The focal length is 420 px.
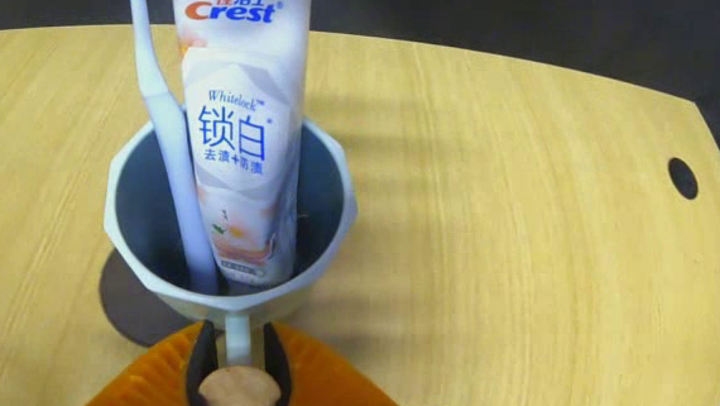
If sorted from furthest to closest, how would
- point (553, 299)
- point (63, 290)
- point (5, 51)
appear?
1. point (5, 51)
2. point (553, 299)
3. point (63, 290)

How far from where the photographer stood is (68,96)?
0.229 meters

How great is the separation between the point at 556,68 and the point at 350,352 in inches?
12.68

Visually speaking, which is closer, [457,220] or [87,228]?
[87,228]

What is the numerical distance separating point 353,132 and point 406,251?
0.091 meters

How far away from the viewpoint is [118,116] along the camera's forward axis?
0.227m

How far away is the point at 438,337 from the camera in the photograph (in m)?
0.193

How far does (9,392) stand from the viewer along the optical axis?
0.126m

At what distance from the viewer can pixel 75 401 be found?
137 mm

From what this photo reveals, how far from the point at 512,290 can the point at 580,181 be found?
11.2cm

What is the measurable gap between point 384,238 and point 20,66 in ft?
1.084

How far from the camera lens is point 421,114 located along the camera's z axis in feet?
0.887

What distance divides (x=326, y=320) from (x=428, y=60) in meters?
0.233

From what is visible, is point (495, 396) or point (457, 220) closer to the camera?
point (495, 396)

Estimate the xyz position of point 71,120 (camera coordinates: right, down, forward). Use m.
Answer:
(-0.192, -0.061, 0.218)

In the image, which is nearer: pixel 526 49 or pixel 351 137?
pixel 351 137

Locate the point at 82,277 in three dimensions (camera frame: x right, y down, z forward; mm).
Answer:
(-137, 49, 170)

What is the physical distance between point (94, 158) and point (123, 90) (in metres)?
0.070

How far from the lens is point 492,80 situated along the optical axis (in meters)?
0.304

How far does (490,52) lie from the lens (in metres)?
0.342

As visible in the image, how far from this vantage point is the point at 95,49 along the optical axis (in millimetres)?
259

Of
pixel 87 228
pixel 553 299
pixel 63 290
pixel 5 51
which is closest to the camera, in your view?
pixel 63 290

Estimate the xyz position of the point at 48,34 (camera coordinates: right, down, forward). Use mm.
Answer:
(-278, -175, 262)
